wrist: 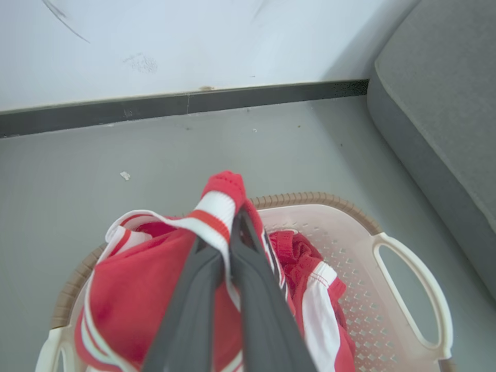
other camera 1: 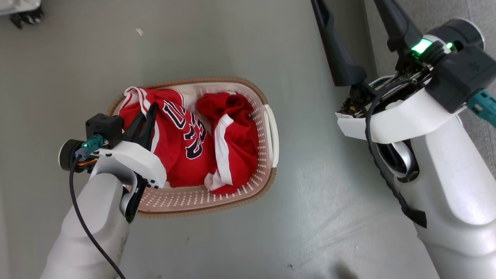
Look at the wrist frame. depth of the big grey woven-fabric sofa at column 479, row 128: 35 cm.
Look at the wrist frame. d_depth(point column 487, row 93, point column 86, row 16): 6 cm.
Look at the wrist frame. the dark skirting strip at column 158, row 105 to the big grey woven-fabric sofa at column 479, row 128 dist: 48 cm.
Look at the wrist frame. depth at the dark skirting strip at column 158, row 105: 43 cm.
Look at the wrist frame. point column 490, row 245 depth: 37 cm.
